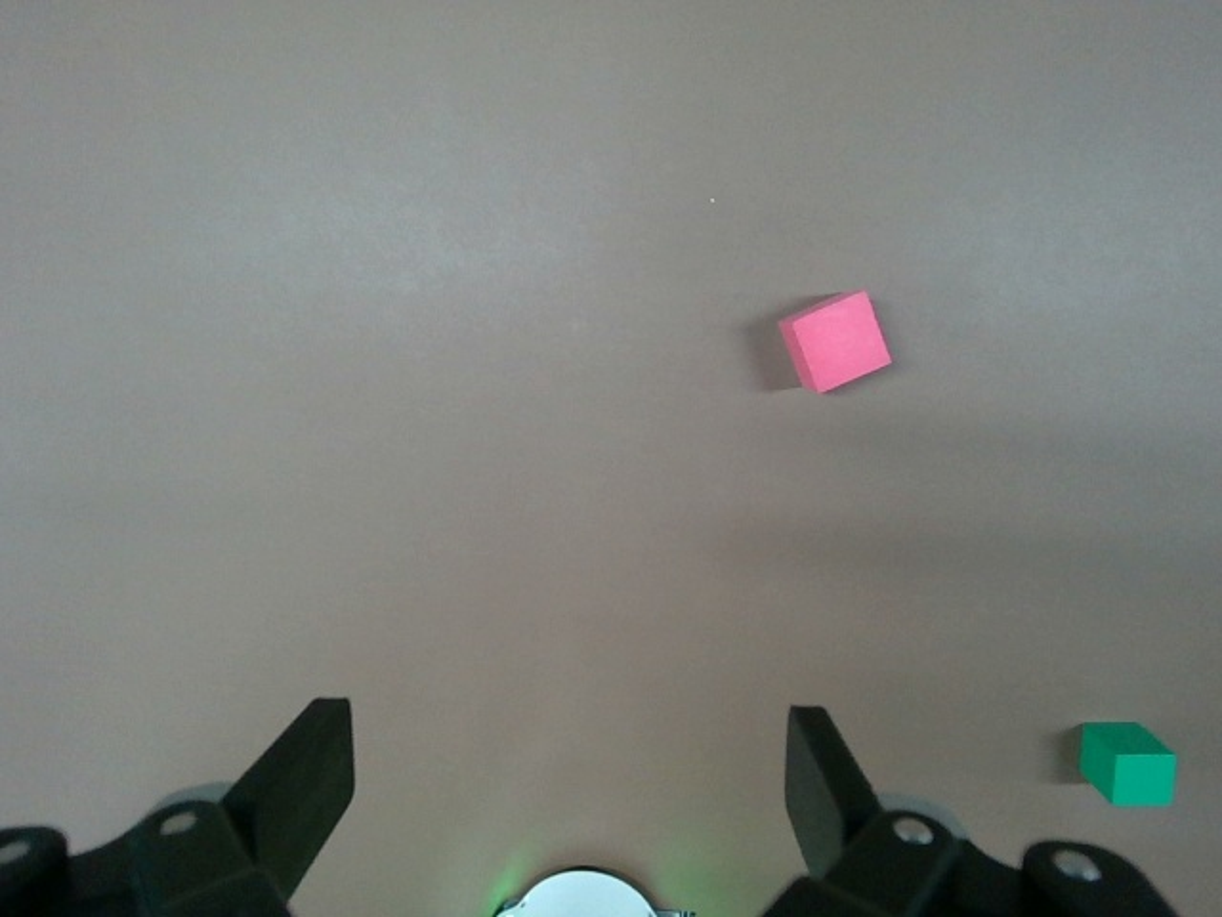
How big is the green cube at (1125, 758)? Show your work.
Real size: about 7.1 cm
Opposite edges: (1125, 723), (1125, 807)
Size in pixels = 807 - 723 = 84 px
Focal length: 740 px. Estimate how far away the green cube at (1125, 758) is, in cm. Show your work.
Depth = focal length * real size / size in pixels = 740 * 7.1 / 84 = 62.5 cm
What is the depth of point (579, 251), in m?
0.611
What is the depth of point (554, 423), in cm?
64.1
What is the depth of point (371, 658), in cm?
69.5
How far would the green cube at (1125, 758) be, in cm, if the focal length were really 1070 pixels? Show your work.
Depth = focal length * real size / size in pixels = 1070 * 7.1 / 84 = 90.4 cm
